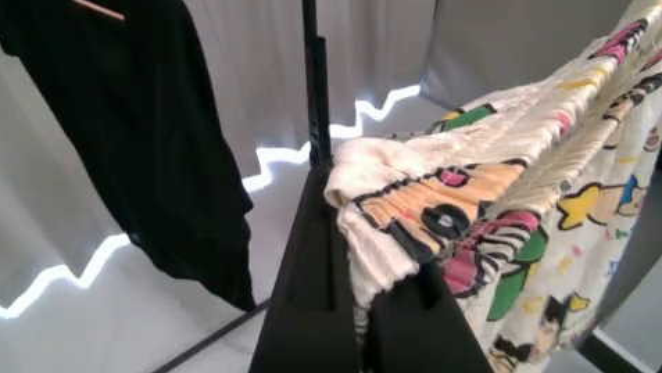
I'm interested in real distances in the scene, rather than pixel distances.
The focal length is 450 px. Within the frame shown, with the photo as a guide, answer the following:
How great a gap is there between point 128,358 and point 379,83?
1252 millimetres

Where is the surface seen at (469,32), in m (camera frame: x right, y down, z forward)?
(0.487, -0.543, 1.610)

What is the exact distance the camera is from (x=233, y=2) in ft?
3.891

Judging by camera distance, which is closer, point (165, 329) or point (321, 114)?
point (321, 114)

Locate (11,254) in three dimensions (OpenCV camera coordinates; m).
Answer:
(-0.869, 0.186, 1.174)

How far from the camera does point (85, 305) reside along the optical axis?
3.935ft

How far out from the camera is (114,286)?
1.241 m

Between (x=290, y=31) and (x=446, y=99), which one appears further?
(x=446, y=99)

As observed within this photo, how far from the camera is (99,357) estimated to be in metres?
1.104

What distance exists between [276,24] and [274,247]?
65.8 centimetres

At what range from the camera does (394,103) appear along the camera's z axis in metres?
1.850

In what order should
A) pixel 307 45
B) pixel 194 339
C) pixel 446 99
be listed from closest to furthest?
pixel 307 45, pixel 194 339, pixel 446 99

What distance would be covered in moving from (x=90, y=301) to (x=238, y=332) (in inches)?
16.98

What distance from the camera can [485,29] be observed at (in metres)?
1.567

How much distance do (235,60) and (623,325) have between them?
1.144m

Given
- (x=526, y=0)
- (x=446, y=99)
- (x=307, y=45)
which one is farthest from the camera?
(x=446, y=99)

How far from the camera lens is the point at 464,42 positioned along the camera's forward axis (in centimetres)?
164.4

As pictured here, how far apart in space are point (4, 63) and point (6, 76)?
0.032 metres

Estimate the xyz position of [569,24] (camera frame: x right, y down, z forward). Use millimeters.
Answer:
(706, -482, 1365)

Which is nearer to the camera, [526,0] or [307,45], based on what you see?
[307,45]

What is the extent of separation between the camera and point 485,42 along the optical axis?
5.205 ft

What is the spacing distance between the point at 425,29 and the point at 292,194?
2.639 feet

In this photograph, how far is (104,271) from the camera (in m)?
1.277
